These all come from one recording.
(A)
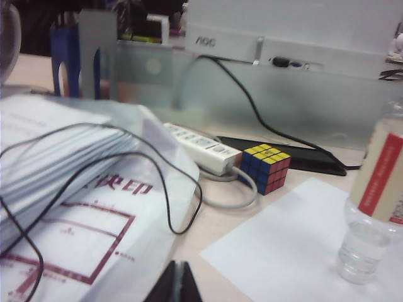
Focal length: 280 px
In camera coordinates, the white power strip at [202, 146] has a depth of 0.502m.
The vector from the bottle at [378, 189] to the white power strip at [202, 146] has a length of 0.292m.
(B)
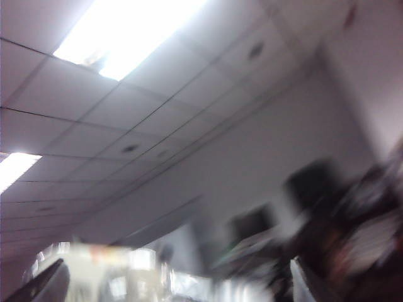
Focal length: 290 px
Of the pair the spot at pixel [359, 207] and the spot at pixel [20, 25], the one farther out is the spot at pixel [359, 207].
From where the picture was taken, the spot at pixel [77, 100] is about 2.283m away.
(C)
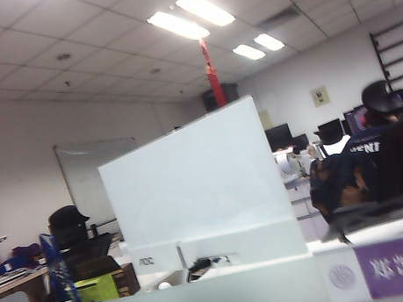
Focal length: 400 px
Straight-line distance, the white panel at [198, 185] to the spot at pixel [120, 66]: 4.327m.
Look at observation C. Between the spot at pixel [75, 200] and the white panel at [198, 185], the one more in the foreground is the white panel at [198, 185].
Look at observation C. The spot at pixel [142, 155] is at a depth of 0.961m.
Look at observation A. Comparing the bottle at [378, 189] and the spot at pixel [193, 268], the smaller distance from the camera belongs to the bottle at [378, 189].
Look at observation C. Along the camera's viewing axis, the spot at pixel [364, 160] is 2.828m out.
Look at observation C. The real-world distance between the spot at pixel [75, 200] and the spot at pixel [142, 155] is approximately 4.677m.
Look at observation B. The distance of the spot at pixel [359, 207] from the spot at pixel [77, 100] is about 2.623m.
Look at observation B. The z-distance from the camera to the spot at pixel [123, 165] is 3.673m.
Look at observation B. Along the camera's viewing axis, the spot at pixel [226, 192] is 3.730m out.
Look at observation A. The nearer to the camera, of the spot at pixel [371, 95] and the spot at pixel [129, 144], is the spot at pixel [129, 144].
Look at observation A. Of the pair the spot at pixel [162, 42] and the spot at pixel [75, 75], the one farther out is the spot at pixel [162, 42].
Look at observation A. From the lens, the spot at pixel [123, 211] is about 0.339m away.
